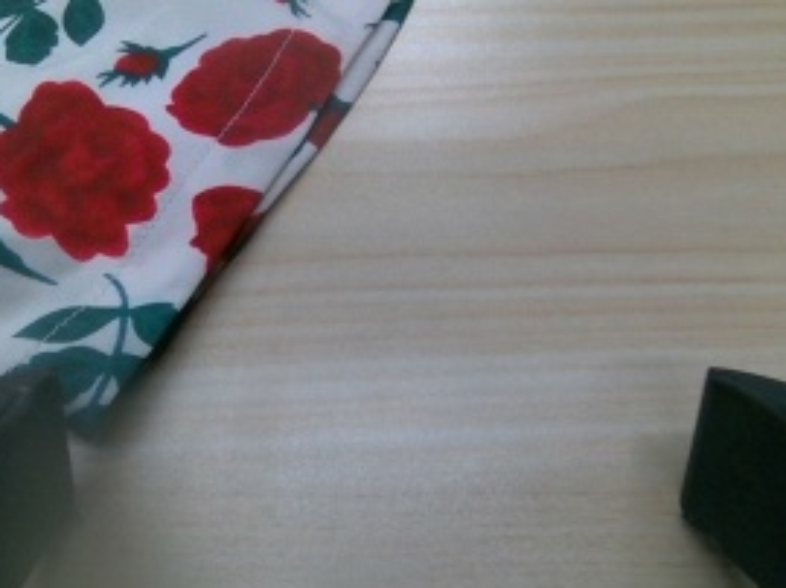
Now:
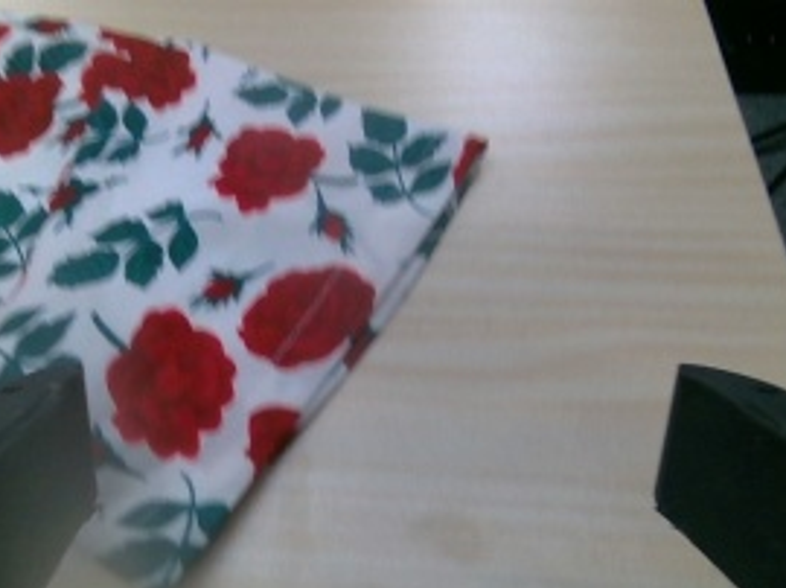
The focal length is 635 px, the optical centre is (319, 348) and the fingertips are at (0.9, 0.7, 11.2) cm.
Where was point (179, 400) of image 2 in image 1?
[94, 186]
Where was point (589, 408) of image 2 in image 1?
[619, 171]
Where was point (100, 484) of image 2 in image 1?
out of view
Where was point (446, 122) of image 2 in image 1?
out of view
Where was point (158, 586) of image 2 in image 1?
[85, 409]
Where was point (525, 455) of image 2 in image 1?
[550, 226]
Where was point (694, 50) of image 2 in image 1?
out of view
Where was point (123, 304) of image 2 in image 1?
[6, 80]
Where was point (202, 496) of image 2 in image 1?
[137, 298]
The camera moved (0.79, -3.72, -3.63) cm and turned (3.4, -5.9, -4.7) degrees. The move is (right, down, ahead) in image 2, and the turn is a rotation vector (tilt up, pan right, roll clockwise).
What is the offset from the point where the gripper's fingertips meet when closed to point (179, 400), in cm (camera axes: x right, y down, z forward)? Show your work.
Same point in image 1: (94, 186)
Lens distortion: small
With the camera's turn undone = (94, 186) rotated by (-3.4, 5.9, 4.7) degrees = (179, 215)
Parallax in y = 215 - 400 = -185 px
Pixels from centre = 215 - 348 = -133 px
Depth = (focal length · move down - pixels from centre · move ahead) / parallax = (635 · (-3.72) - (-133) · (-3.63)) / (-185) = (-2362.2 - 482.79) / (-185) = -2844.99 / (-185) = 15.4 cm
Right of the camera = (x - centre x) · depth / focal length = (179 - 319) · 15.4 / 635 = -3.4 cm
Down from the camera = (y - centre y) · depth / focal length = (400 - 348) · 15.4 / 635 = 1.3 cm
From the fingertips = (right, down, depth) - fingertips = (-3.4, 1.3, 15.4) - (0.9, 0.7, 11.2) = (-4.3, 0.6, 4.2) cm
Is that point where the fingertips would close? no
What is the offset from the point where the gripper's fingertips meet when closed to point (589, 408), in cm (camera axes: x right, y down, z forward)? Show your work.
Same point in image 1: (619, 171)
Lens distortion: small
With the camera's turn undone = (619, 171) rotated by (-3.4, 5.9, 4.7) degrees = (711, 231)
Parallax in y = 231 - 408 = -177 px
Pixels from centre = 231 - 348 = -117 px
Depth = (focal length · move down - pixels from centre · move ahead) / parallax = (635 · (-3.72) - (-117) · (-3.63)) / (-177) = (-2362.2 - 424.71) / (-177) = -2786.91 / (-177) = 15.7 cm
Right of the camera = (x - centre x) · depth / focal length = (589 - 319) · 15.7 / 635 = 6.7 cm
Down from the camera = (y - centre y) · depth / focal length = (408 - 348) · 15.7 / 635 = 1.5 cm
From the fingertips = (right, down, depth) - fingertips = (6.7, 1.5, 15.7) - (0.9, 0.7, 11.2) = (5.8, 0.8, 4.5) cm
Is that point where the fingertips would close? no
